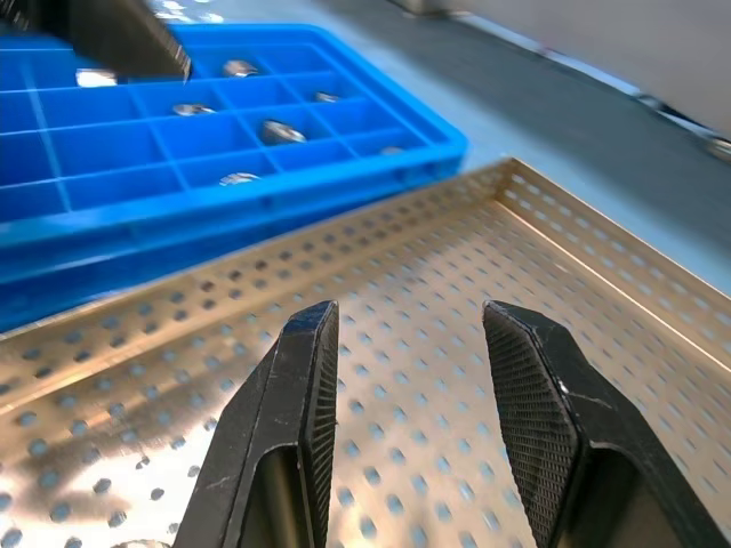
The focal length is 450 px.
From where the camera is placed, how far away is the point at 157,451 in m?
0.186

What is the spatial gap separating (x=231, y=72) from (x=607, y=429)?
1.262ft

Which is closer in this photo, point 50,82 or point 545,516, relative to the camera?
point 545,516

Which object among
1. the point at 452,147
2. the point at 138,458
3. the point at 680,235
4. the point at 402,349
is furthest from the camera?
the point at 680,235

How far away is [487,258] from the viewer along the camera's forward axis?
1.037ft

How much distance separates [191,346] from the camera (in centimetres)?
22.3

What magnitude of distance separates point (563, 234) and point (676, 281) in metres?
0.079

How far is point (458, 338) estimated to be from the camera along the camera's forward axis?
26.2cm

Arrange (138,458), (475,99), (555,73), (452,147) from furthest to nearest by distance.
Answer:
(555,73)
(475,99)
(452,147)
(138,458)

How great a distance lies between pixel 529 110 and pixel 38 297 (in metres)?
0.506

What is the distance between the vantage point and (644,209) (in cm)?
40.0

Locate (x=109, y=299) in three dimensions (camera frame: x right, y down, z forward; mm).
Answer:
(-105, 10, 192)

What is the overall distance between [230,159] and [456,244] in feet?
0.534

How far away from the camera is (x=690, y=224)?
39.6cm

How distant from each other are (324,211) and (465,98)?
1.066ft

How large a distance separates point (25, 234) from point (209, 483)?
16.7 cm

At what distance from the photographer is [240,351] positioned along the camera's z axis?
22.7 centimetres

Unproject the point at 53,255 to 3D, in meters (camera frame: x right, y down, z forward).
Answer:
(-0.125, -0.009, 0.185)

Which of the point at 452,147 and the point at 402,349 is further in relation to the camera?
the point at 452,147

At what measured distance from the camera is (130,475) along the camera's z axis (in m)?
0.178

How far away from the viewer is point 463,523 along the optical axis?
19.1cm

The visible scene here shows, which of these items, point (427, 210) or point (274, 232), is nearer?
point (274, 232)

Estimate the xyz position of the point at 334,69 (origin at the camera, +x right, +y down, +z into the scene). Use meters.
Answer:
(-0.019, -0.188, 0.405)
